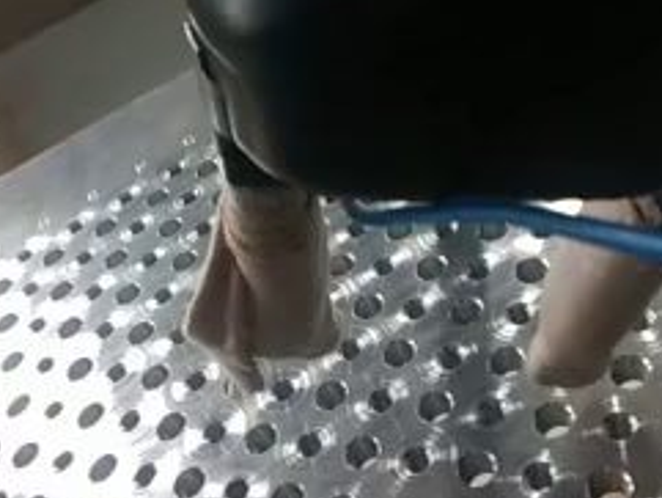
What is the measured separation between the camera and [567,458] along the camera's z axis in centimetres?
17.0

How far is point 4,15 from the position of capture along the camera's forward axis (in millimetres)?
2303

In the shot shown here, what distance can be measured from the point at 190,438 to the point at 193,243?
0.250 ft

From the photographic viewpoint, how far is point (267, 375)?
21.9cm

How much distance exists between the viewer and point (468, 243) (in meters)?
0.224

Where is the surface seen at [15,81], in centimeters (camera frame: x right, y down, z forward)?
(-78.3, -41.6, 217.3)

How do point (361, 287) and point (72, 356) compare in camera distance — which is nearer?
point (361, 287)

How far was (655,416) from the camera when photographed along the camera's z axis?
0.168 m

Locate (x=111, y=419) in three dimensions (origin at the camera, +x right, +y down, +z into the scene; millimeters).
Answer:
(-59, 46, 230)

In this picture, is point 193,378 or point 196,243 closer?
point 193,378

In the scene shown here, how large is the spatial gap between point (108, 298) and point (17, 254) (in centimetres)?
5.6

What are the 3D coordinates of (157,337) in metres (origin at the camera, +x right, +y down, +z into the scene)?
(-0.050, 0.026, 0.247)

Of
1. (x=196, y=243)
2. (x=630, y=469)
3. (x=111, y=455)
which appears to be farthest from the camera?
(x=196, y=243)

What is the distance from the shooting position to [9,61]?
89.60 inches

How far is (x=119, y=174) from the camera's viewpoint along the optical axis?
0.317 m

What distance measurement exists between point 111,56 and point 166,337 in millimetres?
1942

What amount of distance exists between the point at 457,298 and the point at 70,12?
7.738 feet

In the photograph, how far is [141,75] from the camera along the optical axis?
1.937 m

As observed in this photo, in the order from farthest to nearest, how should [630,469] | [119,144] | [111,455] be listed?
[119,144]
[111,455]
[630,469]

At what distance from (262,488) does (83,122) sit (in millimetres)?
1800

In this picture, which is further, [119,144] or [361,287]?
[119,144]

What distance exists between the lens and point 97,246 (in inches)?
11.42
